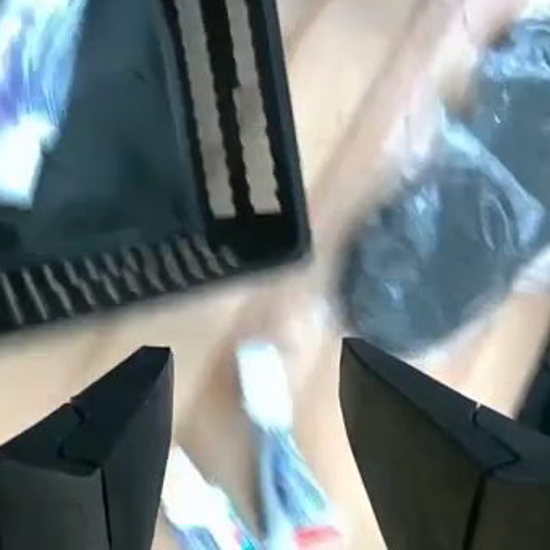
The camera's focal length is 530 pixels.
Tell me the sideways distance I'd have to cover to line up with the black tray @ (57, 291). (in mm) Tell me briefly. Estimate: 59mm left.
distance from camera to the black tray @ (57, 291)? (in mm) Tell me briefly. 170mm, roughly.
